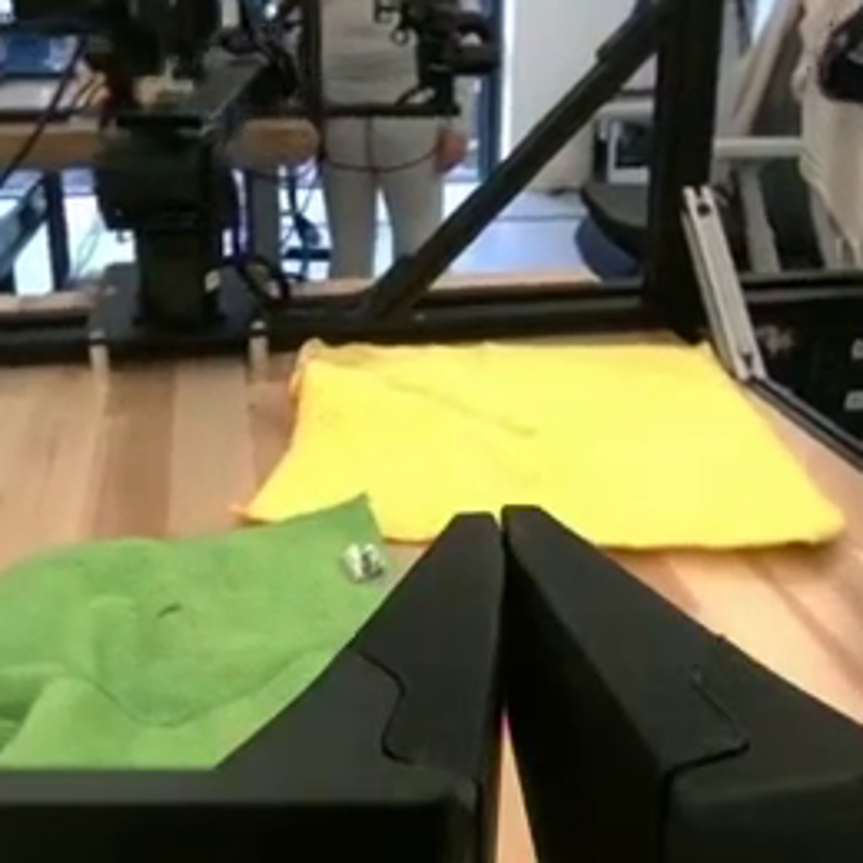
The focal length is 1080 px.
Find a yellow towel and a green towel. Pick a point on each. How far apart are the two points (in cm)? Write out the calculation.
Yellow towel: at (605, 429), depth ≈ 61.8 cm
Green towel: at (121, 658), depth ≈ 40.5 cm
Difference in the image plane ≈ 23.7 cm
Depth difference = 61.8 − 40.5 = 21.3 cm
Total distance = √(difference in the image plane² + depth difference²) = √(23.7² + 21.3²) = 31.9 cm
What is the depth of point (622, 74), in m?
0.783
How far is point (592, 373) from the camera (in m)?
0.702
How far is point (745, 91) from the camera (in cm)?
280.9
